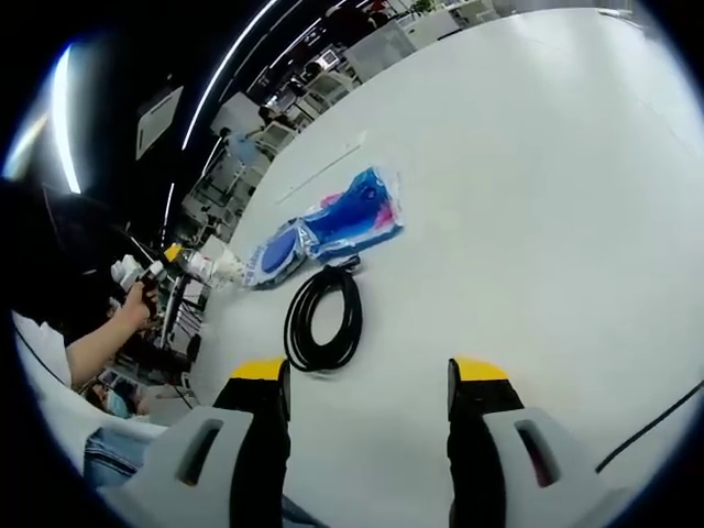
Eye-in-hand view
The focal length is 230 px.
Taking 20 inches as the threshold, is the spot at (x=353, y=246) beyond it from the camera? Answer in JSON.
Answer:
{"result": false}
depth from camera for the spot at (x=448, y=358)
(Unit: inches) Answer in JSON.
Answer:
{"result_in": 5.5}
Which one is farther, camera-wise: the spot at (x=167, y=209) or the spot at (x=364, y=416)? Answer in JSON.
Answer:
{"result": "spot at (x=167, y=209)"}
